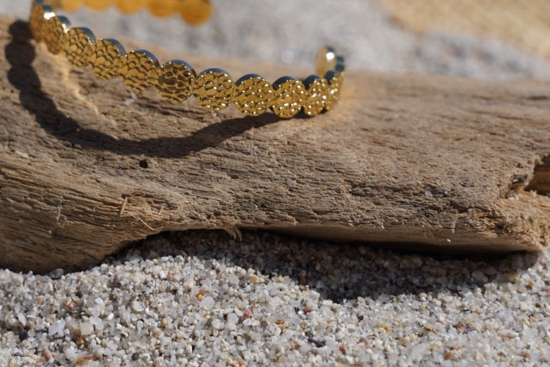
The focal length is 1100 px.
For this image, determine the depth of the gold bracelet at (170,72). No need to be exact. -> The gold bracelet at (170,72) sits about 20 centimeters away.
